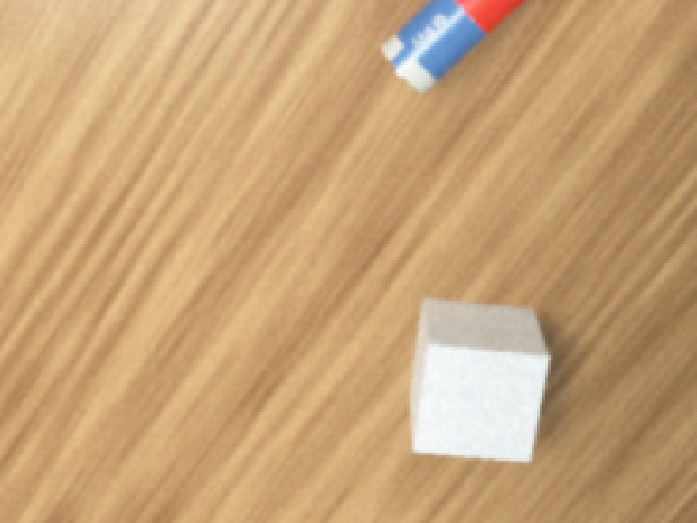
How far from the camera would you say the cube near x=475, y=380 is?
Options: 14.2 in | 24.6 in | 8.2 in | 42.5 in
14.2 in
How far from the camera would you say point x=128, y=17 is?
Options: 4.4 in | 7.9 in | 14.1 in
14.1 in
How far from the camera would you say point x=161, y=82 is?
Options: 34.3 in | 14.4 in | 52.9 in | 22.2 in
14.4 in
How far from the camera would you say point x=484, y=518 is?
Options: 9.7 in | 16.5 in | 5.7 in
16.5 in
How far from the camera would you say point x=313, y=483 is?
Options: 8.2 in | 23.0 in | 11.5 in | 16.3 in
16.3 in
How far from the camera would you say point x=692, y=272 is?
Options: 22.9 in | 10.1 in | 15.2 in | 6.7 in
15.2 in
